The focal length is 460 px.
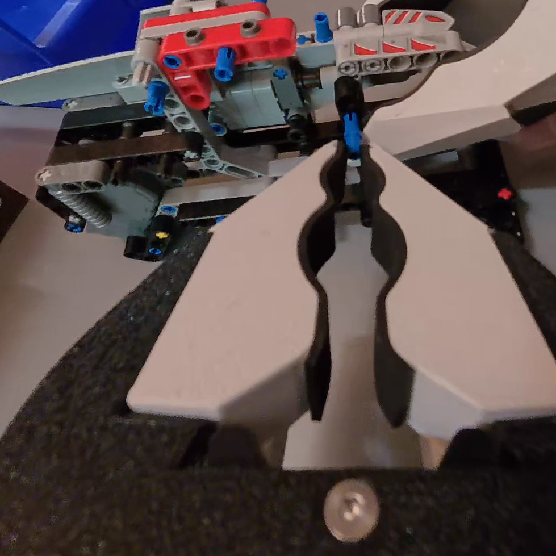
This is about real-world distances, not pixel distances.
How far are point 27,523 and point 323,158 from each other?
90 millimetres

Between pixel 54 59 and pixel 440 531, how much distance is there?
26.0cm

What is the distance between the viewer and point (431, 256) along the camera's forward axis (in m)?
0.087

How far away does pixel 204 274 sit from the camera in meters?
0.091

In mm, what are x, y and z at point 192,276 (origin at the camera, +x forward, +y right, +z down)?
(91, -15, -2)

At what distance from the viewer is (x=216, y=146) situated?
0.153 m

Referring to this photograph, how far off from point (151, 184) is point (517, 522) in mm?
156

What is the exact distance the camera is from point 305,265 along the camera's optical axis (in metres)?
0.090

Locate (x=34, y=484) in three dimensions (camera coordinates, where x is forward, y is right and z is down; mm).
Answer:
(67, -28, 23)

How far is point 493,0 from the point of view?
0.137 m

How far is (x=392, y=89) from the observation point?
207mm

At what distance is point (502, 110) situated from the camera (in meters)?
0.107

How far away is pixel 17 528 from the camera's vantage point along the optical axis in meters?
0.064

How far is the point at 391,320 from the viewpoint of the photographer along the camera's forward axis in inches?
3.03

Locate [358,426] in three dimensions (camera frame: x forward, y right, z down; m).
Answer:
(0.161, 0.029, 0.047)
